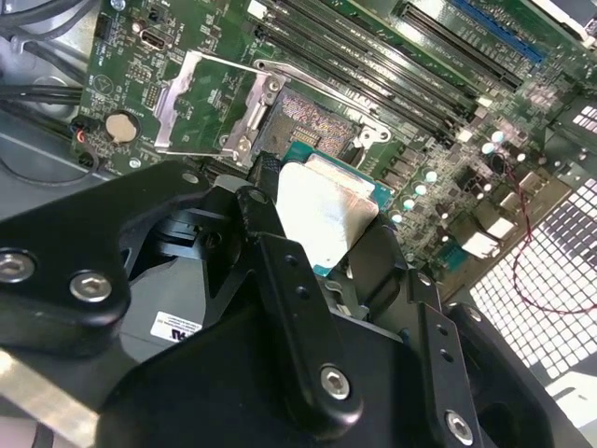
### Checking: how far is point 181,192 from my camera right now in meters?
0.095

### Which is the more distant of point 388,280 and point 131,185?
point 388,280

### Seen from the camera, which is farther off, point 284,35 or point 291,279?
point 284,35

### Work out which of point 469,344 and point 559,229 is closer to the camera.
point 469,344

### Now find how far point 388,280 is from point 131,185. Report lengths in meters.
0.086

